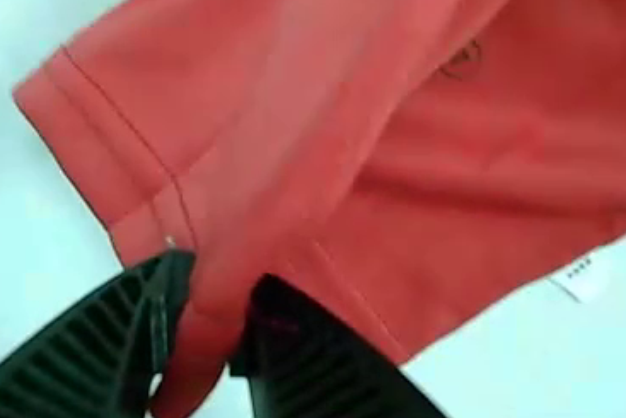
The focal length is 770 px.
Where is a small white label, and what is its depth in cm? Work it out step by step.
Location: (582, 278)
Opposite edges: (574, 261), (597, 299)
Apparent size = sqrt((597 - 574)^2 + (299 - 261)^2) = 44 px
True size: about 1.4 cm
Distance = focal length * true size / apparent size = 770 * 1.4 / 44 = 24.5 cm
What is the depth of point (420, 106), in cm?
20.6
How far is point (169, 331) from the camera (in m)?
0.121
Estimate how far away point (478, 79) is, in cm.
20.6
